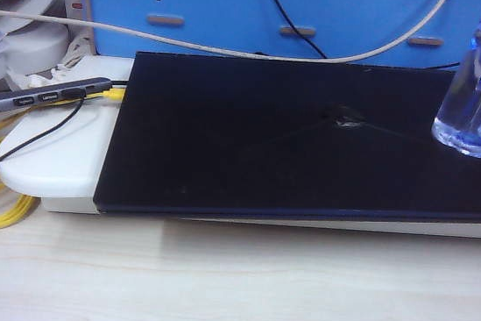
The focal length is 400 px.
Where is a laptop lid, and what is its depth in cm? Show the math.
Position in the image: (290, 139)
Opposite edges: (114, 131), (461, 153)
Apparent size = sqrt((461 - 114)^2 + (153 - 131)^2) = 348 px
True size ≈ 25.4 cm
Distance = focal length * true size / apparent size = 400 * 25.4 / 348 = 29.2 cm
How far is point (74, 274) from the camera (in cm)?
27.2
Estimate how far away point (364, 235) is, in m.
0.32
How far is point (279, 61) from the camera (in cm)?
41.1
